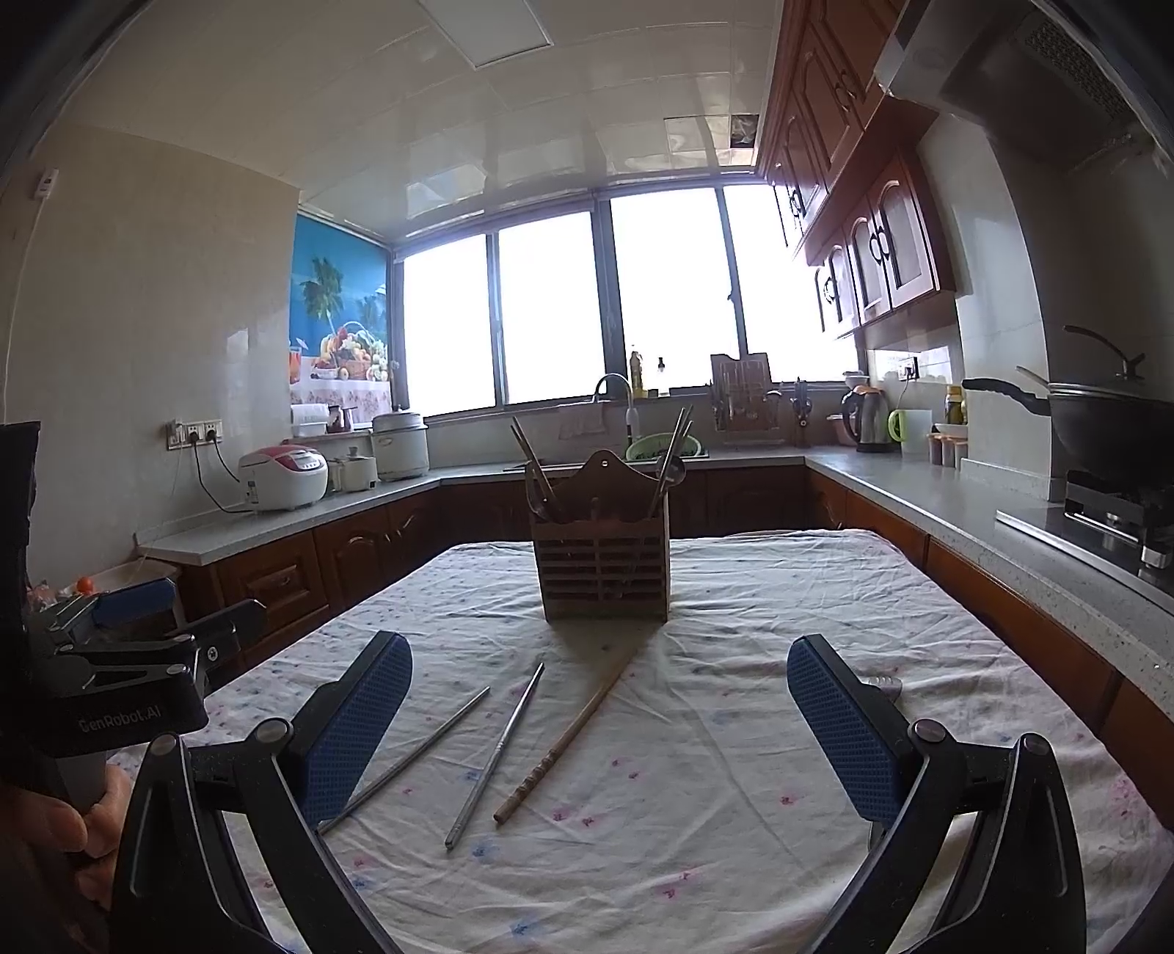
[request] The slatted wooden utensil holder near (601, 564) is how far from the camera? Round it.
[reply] 49 centimeters or so.
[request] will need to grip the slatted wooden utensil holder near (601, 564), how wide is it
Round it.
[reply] About 15 centimeters, judging by the image.
